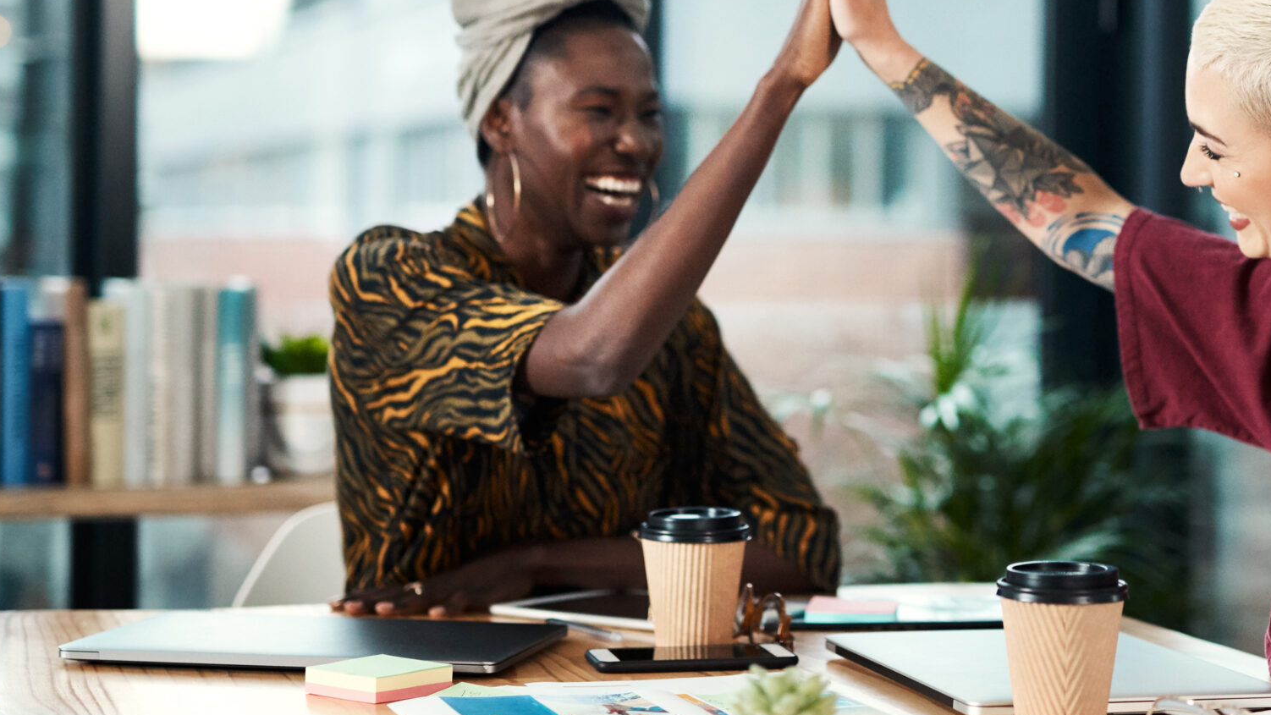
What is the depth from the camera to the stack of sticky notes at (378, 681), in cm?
147.3
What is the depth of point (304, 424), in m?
3.219
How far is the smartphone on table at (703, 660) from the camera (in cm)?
158.0
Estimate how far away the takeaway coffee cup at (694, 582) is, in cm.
161.8
